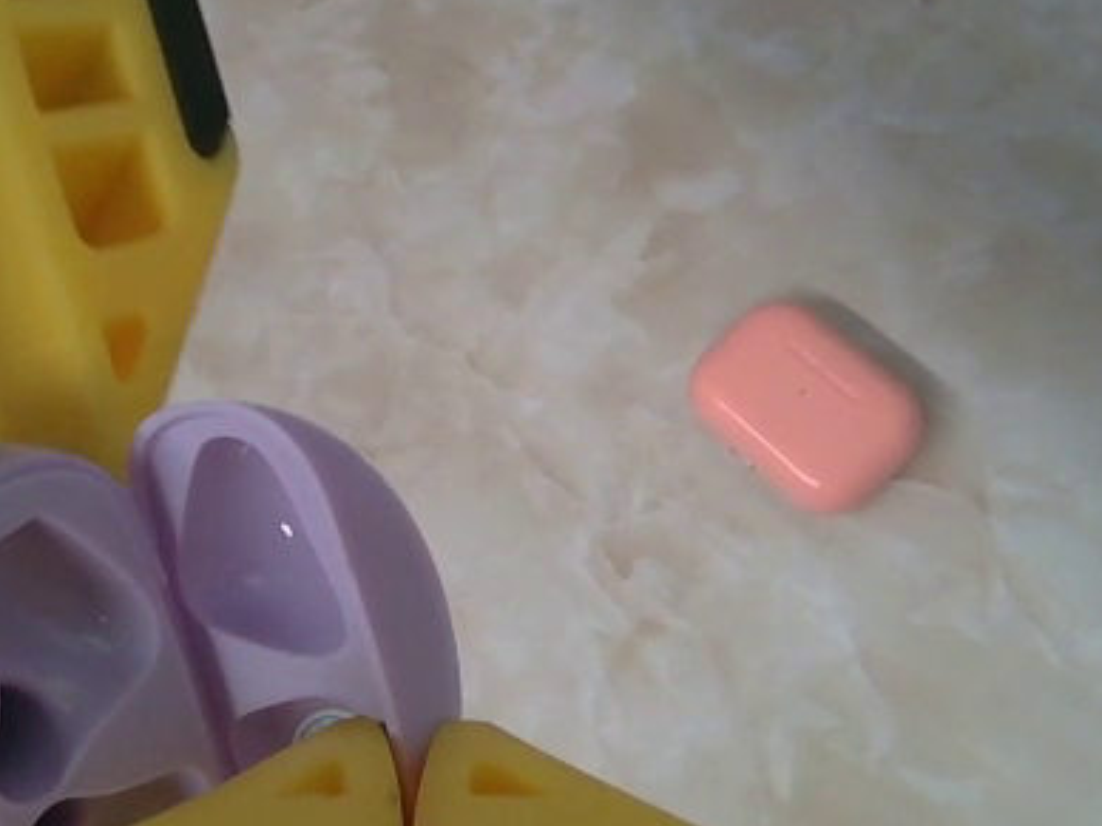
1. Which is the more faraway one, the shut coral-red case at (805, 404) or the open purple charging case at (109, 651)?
the shut coral-red case
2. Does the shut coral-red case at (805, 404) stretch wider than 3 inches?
no
